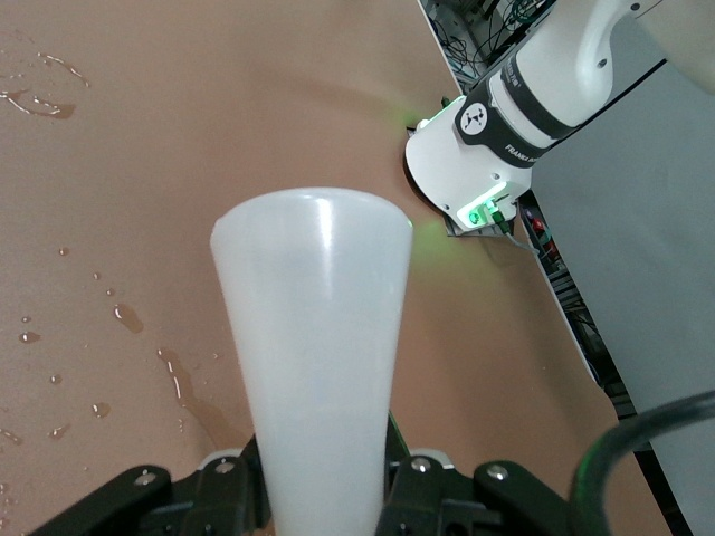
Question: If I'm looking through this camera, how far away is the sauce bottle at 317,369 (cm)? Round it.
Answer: 12

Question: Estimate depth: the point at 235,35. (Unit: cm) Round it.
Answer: 52

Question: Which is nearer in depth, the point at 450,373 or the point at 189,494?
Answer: point at 189,494

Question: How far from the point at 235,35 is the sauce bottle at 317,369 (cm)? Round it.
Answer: 53

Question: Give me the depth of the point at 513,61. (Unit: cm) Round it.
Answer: 48

